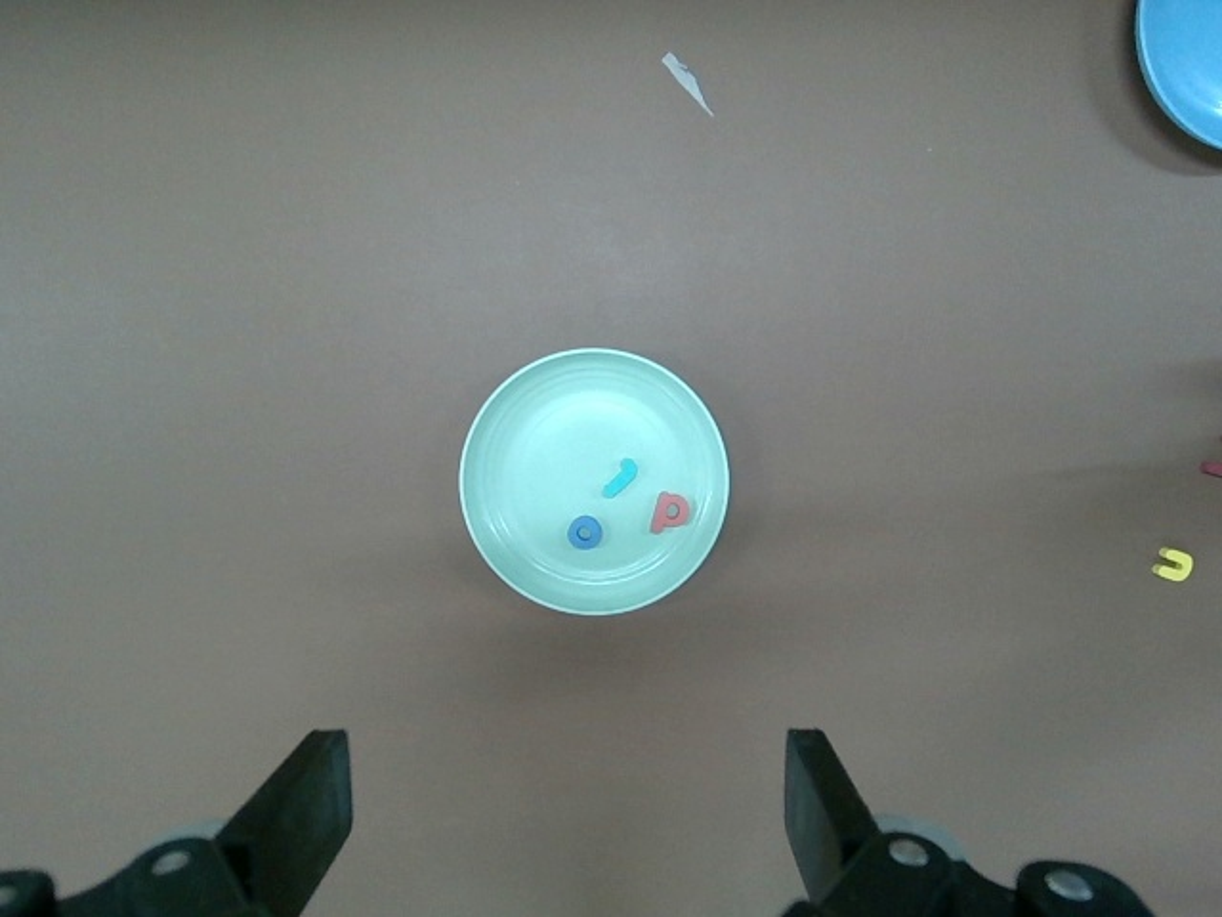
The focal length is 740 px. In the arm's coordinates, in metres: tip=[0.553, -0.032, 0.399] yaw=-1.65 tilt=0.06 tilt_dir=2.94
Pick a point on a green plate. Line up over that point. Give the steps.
Green plate: at (596, 469)
Where the gripper would land: (607, 469)
Offset right in the picture ≈ -0.009 m
Offset up in the picture ≈ 0.000 m
Picture right, in the arm's axes = (cos(yaw), sin(yaw)) = (cos(-1.65), sin(-1.65)) = (-0.079, -0.997)
Picture up, in the arm's axes = (-sin(yaw), cos(yaw)) = (0.997, -0.079)
Move = offset right · picture right + offset up · picture up = -0.009 · (-0.079, -0.997) + 0.000 · (0.997, -0.079) = (0.001, 0.009) m
Goal = tip + move = (0.553, -0.032) + (0.001, 0.009) = (0.554, -0.023) m
Length of the move = √(0.001² + 0.009²) = 0.009 m
Lined up already (within 0.02 m)? 0.009 < 0.02, so yes
